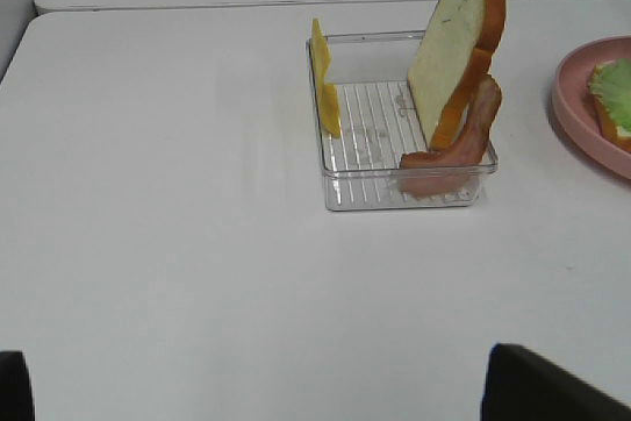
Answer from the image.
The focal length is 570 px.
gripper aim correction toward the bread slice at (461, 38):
right by 170 mm / up by 57 mm
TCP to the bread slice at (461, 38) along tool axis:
385 mm
